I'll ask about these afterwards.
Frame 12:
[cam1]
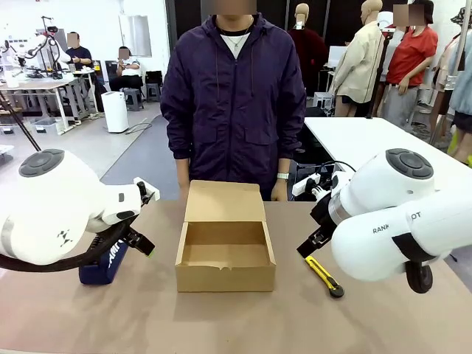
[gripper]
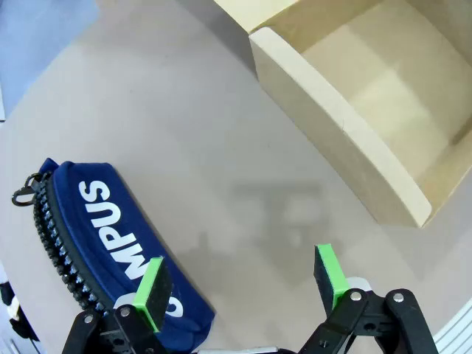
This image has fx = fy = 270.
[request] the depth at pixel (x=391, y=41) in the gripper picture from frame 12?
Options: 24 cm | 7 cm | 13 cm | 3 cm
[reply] 24 cm
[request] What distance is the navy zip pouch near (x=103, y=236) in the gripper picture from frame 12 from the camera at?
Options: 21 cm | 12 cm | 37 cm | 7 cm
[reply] 21 cm
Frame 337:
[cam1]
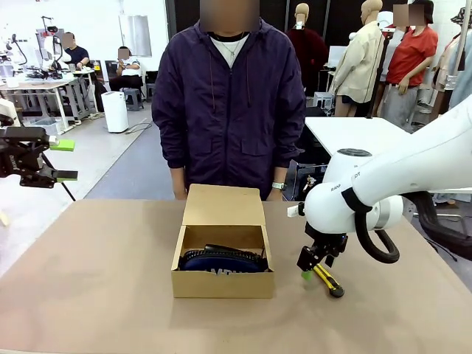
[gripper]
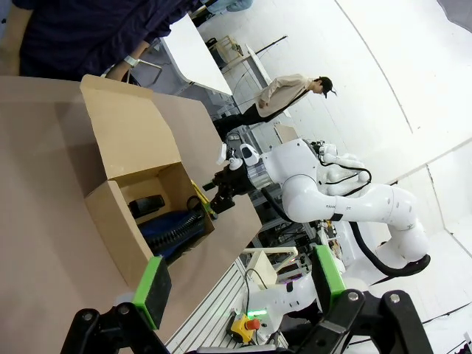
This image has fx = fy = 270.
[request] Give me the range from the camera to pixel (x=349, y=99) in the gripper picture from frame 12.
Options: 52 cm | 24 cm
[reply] 24 cm
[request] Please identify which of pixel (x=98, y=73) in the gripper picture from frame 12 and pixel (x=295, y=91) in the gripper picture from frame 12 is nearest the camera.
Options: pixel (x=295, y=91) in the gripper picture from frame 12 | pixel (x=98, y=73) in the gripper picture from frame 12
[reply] pixel (x=295, y=91) in the gripper picture from frame 12
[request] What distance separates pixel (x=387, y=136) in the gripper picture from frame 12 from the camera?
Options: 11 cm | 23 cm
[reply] 23 cm
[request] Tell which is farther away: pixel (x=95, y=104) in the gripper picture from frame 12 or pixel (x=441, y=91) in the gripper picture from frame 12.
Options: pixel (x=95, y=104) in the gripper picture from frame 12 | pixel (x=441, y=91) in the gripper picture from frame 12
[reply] pixel (x=95, y=104) in the gripper picture from frame 12
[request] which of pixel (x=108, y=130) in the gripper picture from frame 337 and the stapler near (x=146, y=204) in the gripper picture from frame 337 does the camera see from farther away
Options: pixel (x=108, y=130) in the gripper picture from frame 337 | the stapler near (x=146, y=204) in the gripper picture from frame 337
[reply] the stapler near (x=146, y=204) in the gripper picture from frame 337
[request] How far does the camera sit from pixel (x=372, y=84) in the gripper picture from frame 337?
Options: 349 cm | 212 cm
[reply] 349 cm
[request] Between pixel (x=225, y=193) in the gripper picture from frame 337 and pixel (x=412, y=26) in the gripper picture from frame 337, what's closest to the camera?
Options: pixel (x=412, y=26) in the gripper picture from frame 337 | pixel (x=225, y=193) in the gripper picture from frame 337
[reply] pixel (x=225, y=193) in the gripper picture from frame 337
